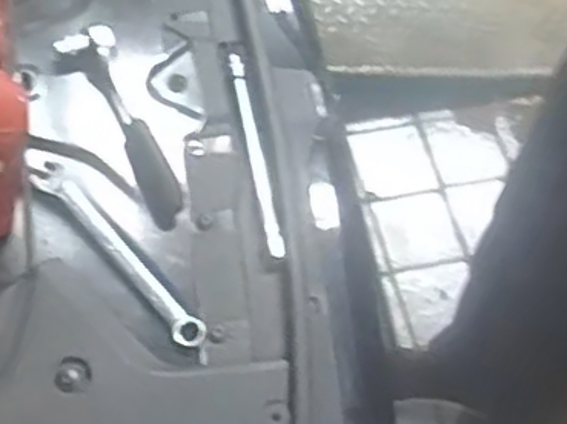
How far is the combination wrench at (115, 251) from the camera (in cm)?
77.4
